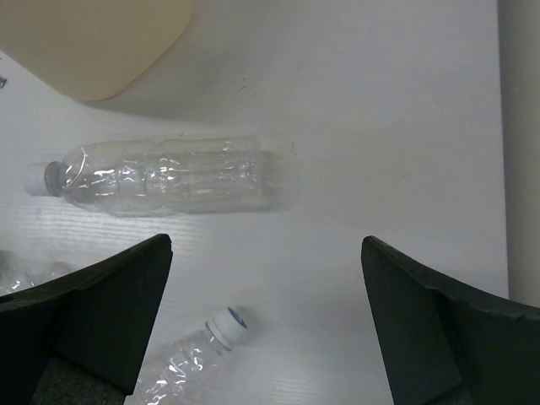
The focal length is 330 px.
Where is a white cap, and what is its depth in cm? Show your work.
Position in the image: (228, 326)
Endpoints: (216, 314), (240, 338)
Span in the image = sqrt((240 - 216)^2 + (338 - 314)^2) = 34 px
Physical span: about 2.8 cm
Distance from the camera = focal length * physical span / span in the image = 330 * 2.8 / 34 = 27.2 cm
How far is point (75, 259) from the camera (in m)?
0.316
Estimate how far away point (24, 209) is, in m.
0.321
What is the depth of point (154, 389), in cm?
30.0
